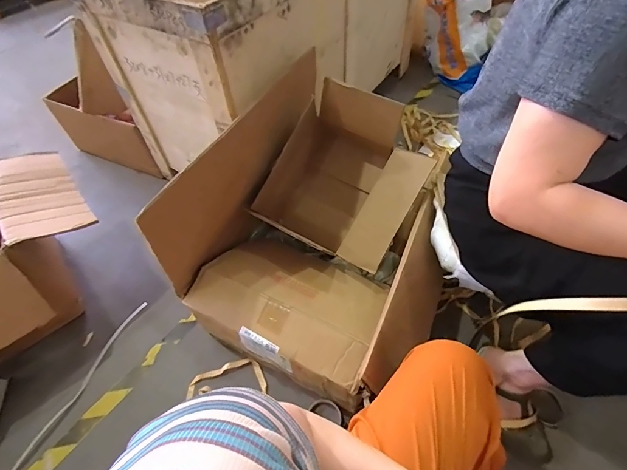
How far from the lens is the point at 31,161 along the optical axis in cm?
105.1

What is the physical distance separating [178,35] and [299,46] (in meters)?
0.339

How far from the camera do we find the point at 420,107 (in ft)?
5.304

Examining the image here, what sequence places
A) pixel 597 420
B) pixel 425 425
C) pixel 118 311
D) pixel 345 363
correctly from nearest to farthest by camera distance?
pixel 425 425 < pixel 345 363 < pixel 597 420 < pixel 118 311

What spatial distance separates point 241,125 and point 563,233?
612 mm

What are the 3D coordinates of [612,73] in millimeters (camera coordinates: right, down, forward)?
(293, -159, 348)

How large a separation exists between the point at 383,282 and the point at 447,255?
0.183 metres

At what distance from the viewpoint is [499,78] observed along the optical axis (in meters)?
0.514

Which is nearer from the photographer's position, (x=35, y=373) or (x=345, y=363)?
(x=345, y=363)

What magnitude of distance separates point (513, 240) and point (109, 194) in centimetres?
130.5

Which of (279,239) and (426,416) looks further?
(279,239)

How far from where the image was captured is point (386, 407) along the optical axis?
54.7cm

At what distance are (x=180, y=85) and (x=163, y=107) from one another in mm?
179

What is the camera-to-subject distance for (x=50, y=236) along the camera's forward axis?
0.892 metres

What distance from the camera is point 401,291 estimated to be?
74.9cm

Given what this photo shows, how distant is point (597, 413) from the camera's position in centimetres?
80.8

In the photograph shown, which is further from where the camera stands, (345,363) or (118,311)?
(118,311)

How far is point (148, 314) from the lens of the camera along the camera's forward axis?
3.535ft

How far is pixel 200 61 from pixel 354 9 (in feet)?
2.084

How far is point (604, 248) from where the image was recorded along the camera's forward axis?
0.398m

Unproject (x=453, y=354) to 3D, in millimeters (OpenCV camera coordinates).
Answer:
(216, 183, 562)

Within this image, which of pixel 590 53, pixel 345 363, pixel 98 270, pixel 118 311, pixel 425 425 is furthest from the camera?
pixel 98 270

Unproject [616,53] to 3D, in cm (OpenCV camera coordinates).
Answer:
(29.1, -17.5, 34.0)
